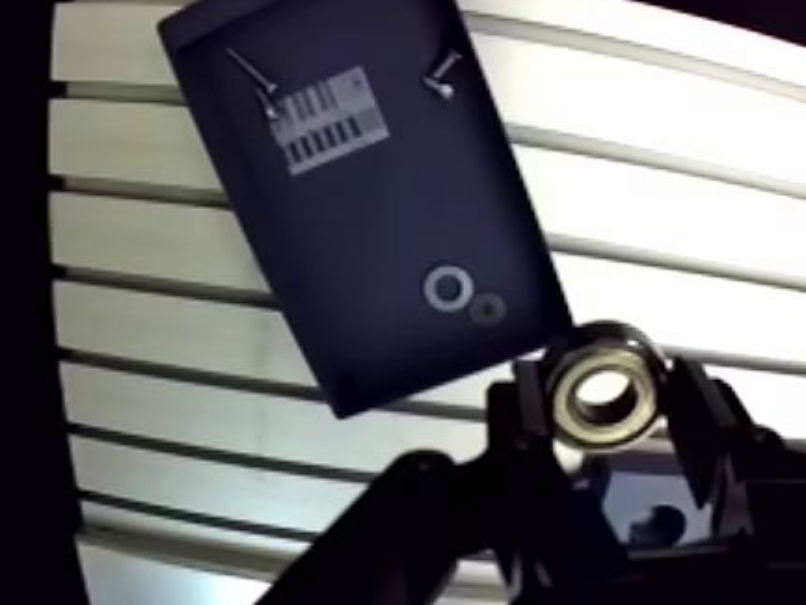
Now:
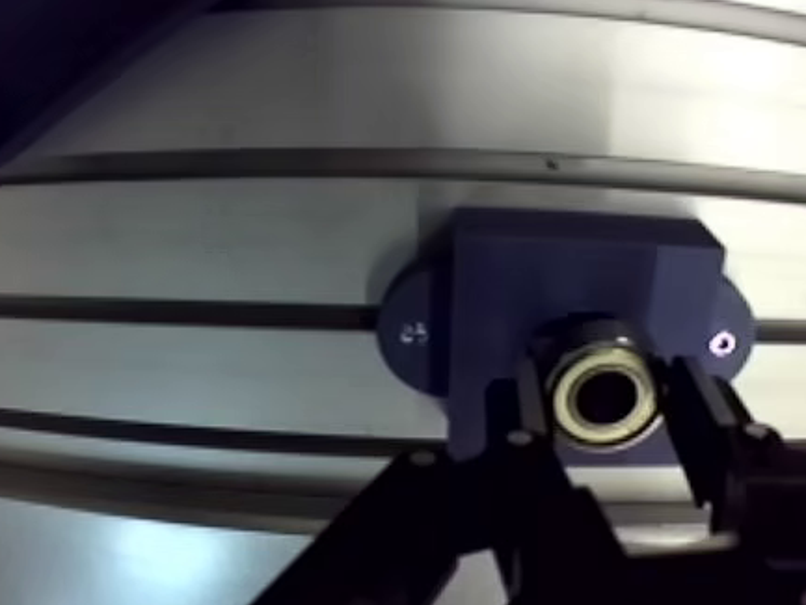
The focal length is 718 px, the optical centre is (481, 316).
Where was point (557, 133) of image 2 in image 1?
hidden
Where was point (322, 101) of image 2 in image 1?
hidden
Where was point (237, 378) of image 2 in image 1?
hidden
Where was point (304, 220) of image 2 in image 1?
hidden
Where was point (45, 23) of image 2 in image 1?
[392, 327]
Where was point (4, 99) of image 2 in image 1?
[353, 364]
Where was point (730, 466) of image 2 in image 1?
on the gripper
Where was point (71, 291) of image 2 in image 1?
[364, 468]
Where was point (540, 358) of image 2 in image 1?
moved
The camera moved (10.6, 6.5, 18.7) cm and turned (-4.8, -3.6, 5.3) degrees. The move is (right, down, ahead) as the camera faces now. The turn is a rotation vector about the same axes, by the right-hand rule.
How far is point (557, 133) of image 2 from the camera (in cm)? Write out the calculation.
Match in image 1: hidden, so can't triangulate
Depth by eye ~ 19.8 cm
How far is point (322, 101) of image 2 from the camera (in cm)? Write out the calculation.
Match in image 1: hidden, so can't triangulate
Depth by eye ~ 19.3 cm
